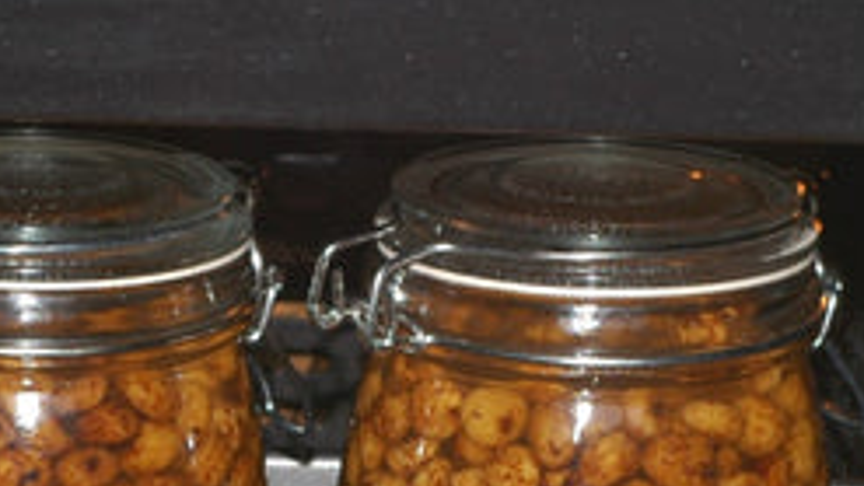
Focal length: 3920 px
Operator: checking depth order, the metal clasp on jar seen at (379, 295) or pixel (652, 103) nearer the camera?
Robot: pixel (652, 103)
Operator: Could you check if the jar neck seen at (26, 305) is closer to the camera than 39 cm?
Robot: no
Operator: The clamp-top jar lid seen at (12, 243) — depth?
Robot: 90 cm
Operator: Let me know the depth of pixel (599, 424).
Robot: 91 cm
Operator: Please tell me the depth of pixel (543, 344) as seen from the camera.
Robot: 91 cm
Operator: camera to pixel (760, 480) distance pls
Robot: 92 cm
Operator: Give an estimate of the distance between the metal clasp on jar seen at (379, 295) and the jar neck seen at (26, 305).
Robot: 8 cm
